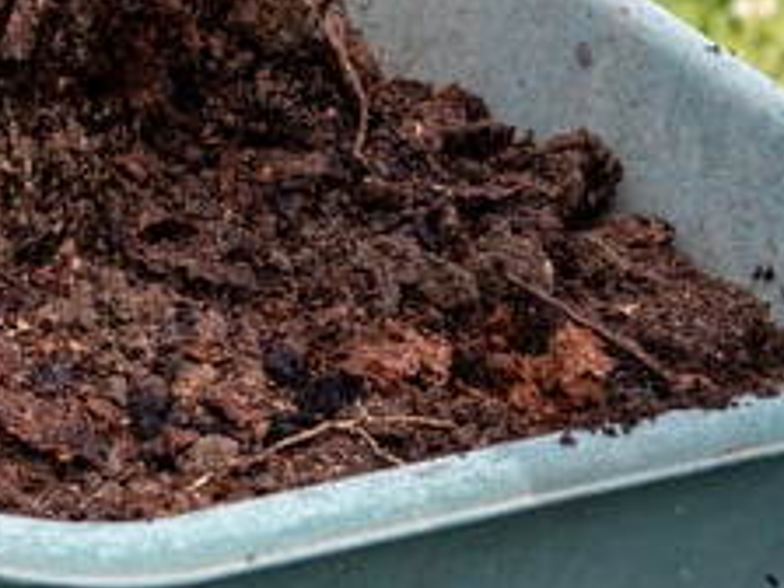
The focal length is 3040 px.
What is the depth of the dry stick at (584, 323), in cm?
201.4
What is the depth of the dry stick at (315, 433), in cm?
190.3
